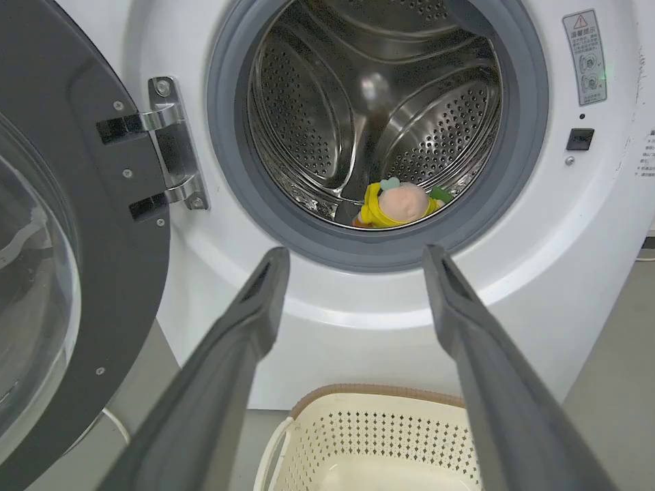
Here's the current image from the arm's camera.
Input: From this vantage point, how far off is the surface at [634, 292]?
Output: about 74.9 cm
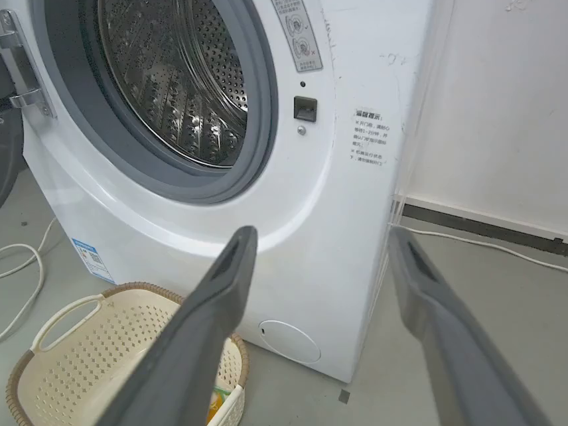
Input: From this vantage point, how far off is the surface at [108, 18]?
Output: about 48.6 cm
